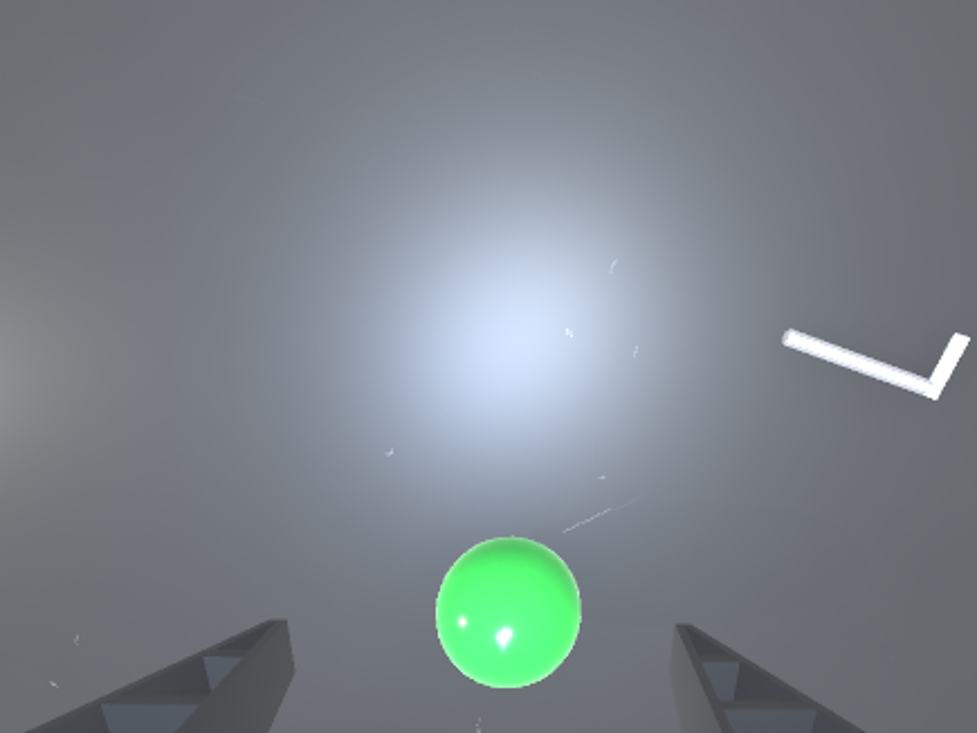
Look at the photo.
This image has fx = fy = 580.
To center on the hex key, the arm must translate right.
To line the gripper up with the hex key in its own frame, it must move 0.029 meters up.
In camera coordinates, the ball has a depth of 0.160 meters.
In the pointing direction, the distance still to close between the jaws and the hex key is 0.088 meters.
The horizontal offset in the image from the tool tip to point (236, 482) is 0.092 meters to the left.
